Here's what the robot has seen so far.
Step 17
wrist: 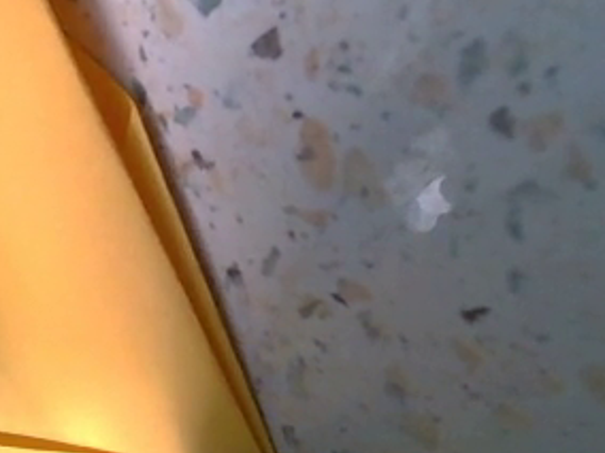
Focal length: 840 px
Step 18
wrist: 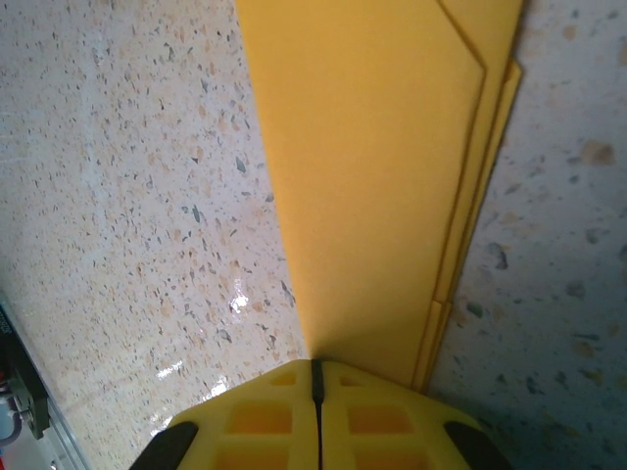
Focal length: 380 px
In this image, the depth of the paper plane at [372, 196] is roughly 71 millimeters.
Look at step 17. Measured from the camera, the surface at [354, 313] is 67 millimeters away.
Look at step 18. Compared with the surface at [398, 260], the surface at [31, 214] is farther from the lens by 160 millimeters.
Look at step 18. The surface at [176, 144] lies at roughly 114 millimeters from the camera.
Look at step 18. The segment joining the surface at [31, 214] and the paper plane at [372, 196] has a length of 244 millimeters.
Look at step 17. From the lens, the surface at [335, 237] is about 65 millimeters away.
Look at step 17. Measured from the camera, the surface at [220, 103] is 67 millimeters away.
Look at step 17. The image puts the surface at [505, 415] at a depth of 61 millimeters.
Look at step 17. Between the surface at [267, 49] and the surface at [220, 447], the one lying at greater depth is the surface at [220, 447].
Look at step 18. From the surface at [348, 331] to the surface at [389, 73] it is 51 millimeters.
